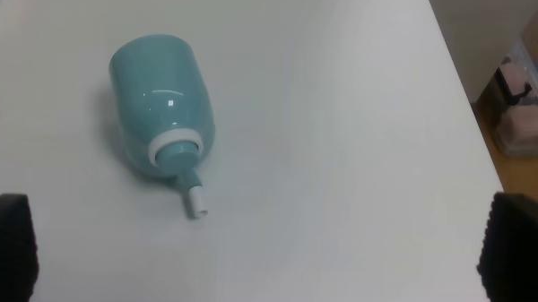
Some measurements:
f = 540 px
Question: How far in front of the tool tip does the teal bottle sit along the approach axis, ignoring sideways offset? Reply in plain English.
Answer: 21.5 cm.

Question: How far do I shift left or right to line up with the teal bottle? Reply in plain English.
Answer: Best guess: 5.8 cm to the left.

